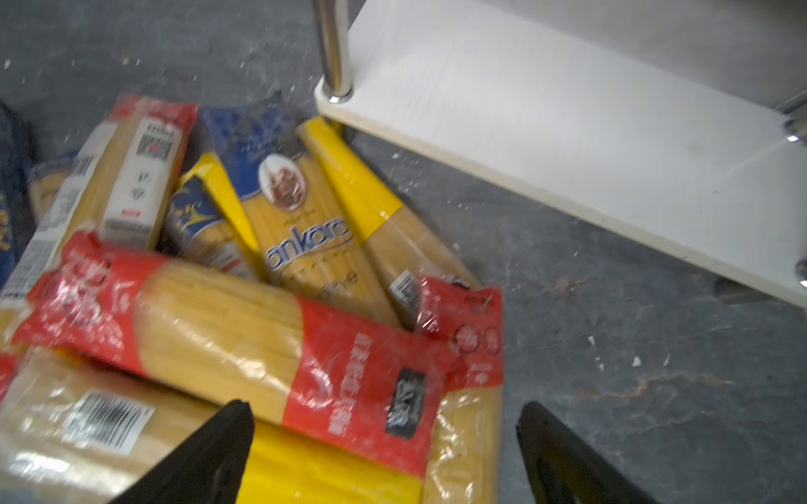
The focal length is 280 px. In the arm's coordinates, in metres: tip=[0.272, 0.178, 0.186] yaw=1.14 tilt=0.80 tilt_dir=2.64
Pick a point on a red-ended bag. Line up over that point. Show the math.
Red-ended bag: pixel (343, 379)
Going straight down, the gripper lands at: (374, 384)
Gap right in the picture ≈ -0.020 m
Gap up in the picture ≈ 0.003 m
Picture right, in the arm's axes = (cos(yaw), sin(yaw)) = (cos(1.14), sin(1.14)) = (0.418, 0.909)
Picture up, in the arm's axes = (-sin(yaw), cos(yaw)) = (-0.909, 0.418)
Move = gap right · picture right + gap up · picture up = -0.020 · (0.418, 0.909) + 0.003 · (-0.909, 0.418) = (-0.011, -0.017) m
Target = tip + move = (0.272, 0.178) + (-0.011, -0.017) = (0.261, 0.161) m
Distance to move = √((-0.011)² + (-0.017)²) = 0.02025 m
Lined up to begin with (within 0.02 m)? 0.02025 ≥ 0.02, so no
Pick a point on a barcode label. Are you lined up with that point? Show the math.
Barcode label: pixel (107, 418)
Going straight down, the gripper lands at: (374, 384)
Gap right in the picture ≈ -0.158 m
Gap up in the picture ≈ -0.016 m
Picture right, in the arm's axes = (cos(yaw), sin(yaw)) = (cos(1.14), sin(1.14)) = (0.418, 0.909)
Picture up, in the arm's axes = (-sin(yaw), cos(yaw)) = (-0.909, 0.418)
Move = gap right · picture right + gap up · picture up = -0.158 · (0.418, 0.909) + (-0.016) · (-0.909, 0.418) = (-0.051, -0.150) m
Target = tip + move = (0.272, 0.178) + (-0.051, -0.150) = (0.221, 0.028) m
Distance to move = √((-0.051)² + (-0.150)²) = 0.158 m
Lined up (within 0.02 m)? 0.158 ≥ 0.02, so no
